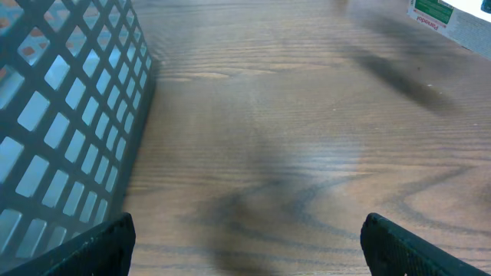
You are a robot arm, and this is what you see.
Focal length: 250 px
The grey basket located at (47, 181): left or right of the hand?
Answer: Left
Give the along-axis distance from the fingertip plane to the grey basket located at (47, 181).
Answer: Approximately 7.1cm
